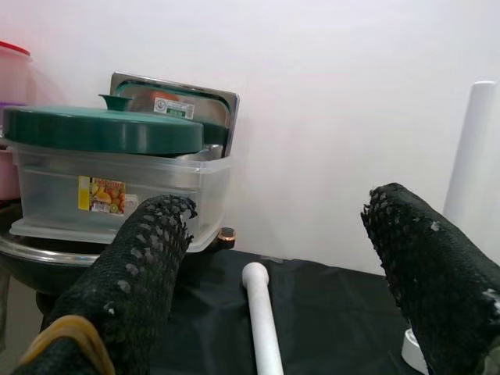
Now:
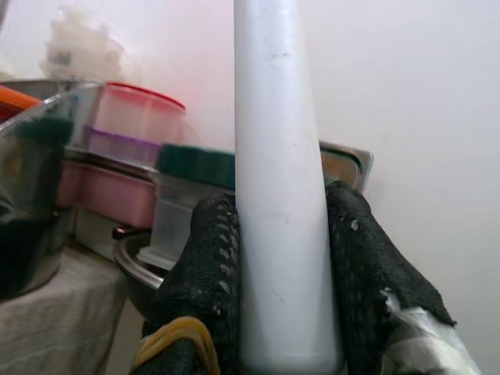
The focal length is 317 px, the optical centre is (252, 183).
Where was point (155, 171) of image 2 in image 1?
[6, 139]
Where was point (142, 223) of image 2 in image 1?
[6, 194]
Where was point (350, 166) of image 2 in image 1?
[219, 107]
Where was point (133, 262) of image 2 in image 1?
[7, 241]
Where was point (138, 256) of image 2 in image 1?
[12, 231]
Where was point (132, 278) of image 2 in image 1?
[10, 258]
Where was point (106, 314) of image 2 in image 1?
out of view
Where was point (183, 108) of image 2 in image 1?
[26, 54]
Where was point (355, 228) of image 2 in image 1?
on the gripper
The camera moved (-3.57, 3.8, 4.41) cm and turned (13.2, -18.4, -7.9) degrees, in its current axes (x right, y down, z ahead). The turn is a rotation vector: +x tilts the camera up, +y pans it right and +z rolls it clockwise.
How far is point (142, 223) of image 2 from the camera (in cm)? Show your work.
In image 1: (6, 194)
Lens distortion: small
Without the rotation = (6, 194) rotated by (-13.2, 18.4, 7.9) degrees = (133, 238)
Parallax in y = 238 - 223 = 15 px
Pixels from centre = 238 - 183 = 55 px
Depth = (focal length * move down - pixels from centre * move ahead) / parallax = (317 * 3.8 - 55 * 4.41) / 15 = (1204.6 - 242.55) / 15 = 962.05 / 15 = 64.1 cm
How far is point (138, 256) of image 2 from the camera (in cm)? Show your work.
In image 1: (12, 231)
Lens distortion: small
Without the rotation = (12, 231) rotated by (-13.2, 18.4, 7.9) degrees = (129, 271)
Parallax in y = 271 - 256 = 15 px
Pixels from centre = 271 - 183 = 88 px
Depth = (focal length * move down - pixels from centre * move ahead) / parallax = (317 * 3.8 - 88 * 4.41) / 15 = (1204.6 - 388.08) / 15 = 816.52 / 15 = 54.4 cm
